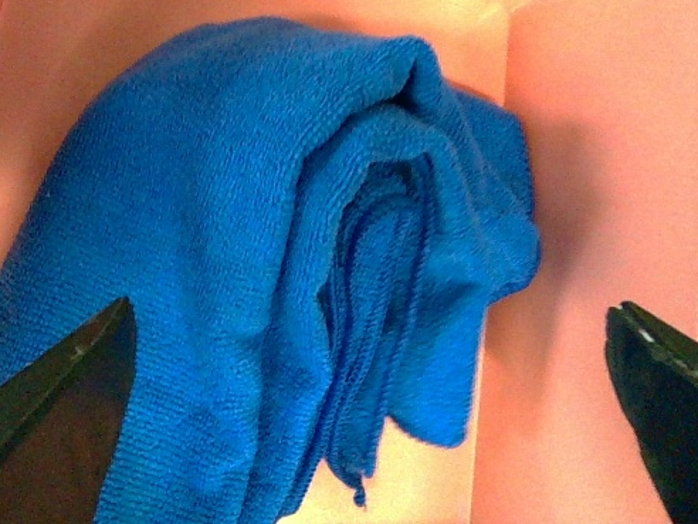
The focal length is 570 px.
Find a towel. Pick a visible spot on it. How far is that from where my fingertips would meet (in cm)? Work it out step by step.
Where the fingertips would meet: pixel (359, 317), depth ≈ 10.0 cm
Towel: pixel (287, 267), depth ≈ 16.9 cm
Ahead = object depth - fingertip depth = 16.9 - 10.0 = 6.9 cm
Right of the fingertips ≈ -1.6 cm
Down from the fingertips ≈ 0.1 cm
Distance = √(ahead² + right² + down²) = √(6.9² + (-1.6)² + 0.1²) = 7.1 cm
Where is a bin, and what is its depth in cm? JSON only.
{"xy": [599, 183], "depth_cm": 20.5}
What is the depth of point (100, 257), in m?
0.173
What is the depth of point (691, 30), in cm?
17.9
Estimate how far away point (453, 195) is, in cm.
19.2
